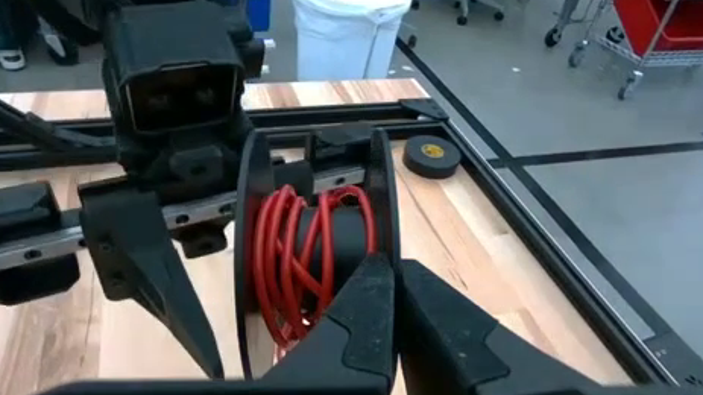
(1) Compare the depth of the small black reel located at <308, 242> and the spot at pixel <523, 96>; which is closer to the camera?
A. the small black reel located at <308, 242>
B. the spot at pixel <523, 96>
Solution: A. the small black reel located at <308, 242>
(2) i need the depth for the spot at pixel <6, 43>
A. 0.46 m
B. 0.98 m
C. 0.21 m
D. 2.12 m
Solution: D. 2.12 m
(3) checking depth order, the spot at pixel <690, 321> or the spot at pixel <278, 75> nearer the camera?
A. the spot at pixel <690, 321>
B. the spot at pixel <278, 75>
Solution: A. the spot at pixel <690, 321>
